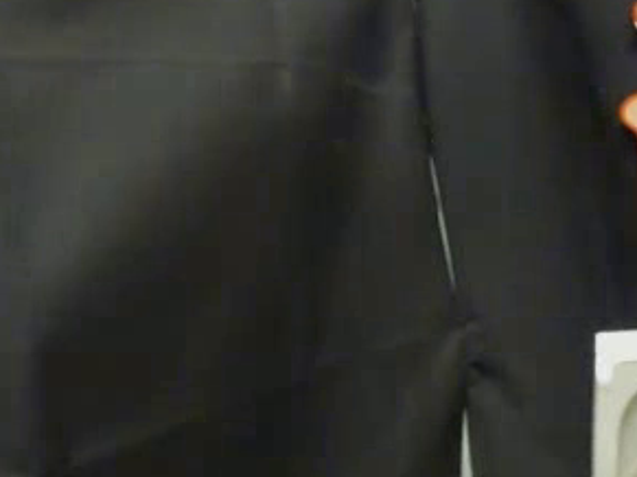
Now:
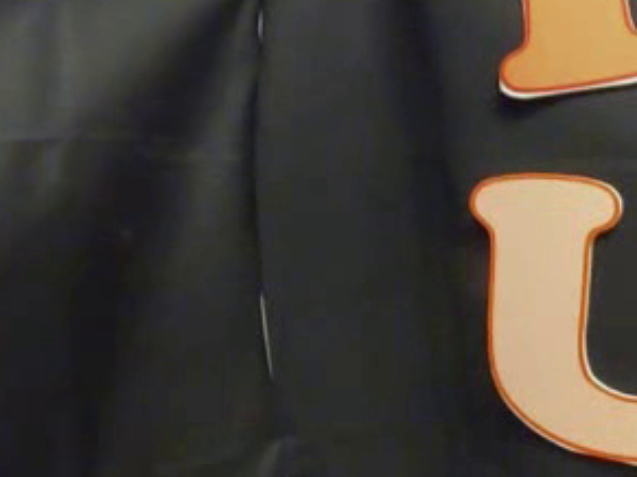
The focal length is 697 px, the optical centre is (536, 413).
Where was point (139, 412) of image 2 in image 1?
[352, 290]
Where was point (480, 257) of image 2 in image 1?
[632, 154]
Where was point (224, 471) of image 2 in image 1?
[417, 352]
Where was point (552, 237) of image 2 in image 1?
out of view
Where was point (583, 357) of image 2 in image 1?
out of view
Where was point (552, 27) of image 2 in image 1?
out of view
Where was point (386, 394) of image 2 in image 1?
[556, 280]
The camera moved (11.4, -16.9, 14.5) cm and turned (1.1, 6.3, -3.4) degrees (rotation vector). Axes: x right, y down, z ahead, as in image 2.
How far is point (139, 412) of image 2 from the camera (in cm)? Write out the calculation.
Match in image 1: (352, 290)
Lens distortion: too large to triangulate
Depth by eye ≈ 65.0 cm
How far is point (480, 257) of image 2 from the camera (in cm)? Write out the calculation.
Match in image 1: (632, 154)
Lens distortion: too large to triangulate
Depth by eye ≈ 72.6 cm
